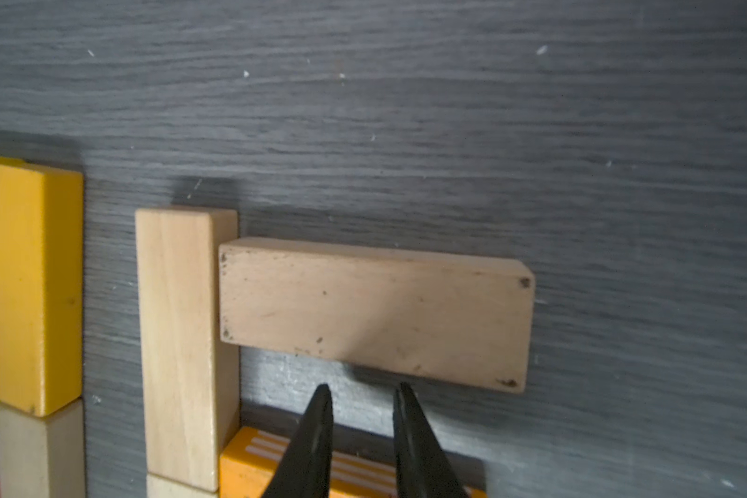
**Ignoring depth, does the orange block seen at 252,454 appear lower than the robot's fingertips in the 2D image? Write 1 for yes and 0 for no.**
1.

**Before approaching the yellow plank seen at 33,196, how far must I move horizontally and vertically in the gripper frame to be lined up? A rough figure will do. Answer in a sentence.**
To center the yellow plank seen at 33,196 on the tool axis, the gripper moves 122 millimeters left and 45 millimeters up.

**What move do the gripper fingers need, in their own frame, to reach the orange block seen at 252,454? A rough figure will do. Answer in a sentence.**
In gripper coordinates, the offset from the fingertips to the orange block seen at 252,454 is 41 millimeters left, 25 millimeters down and 1 millimeter back.

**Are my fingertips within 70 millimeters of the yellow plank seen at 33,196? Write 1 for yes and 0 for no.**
0

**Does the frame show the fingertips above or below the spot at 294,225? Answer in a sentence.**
The fingertips appear below the spot at 294,225 in the frame.

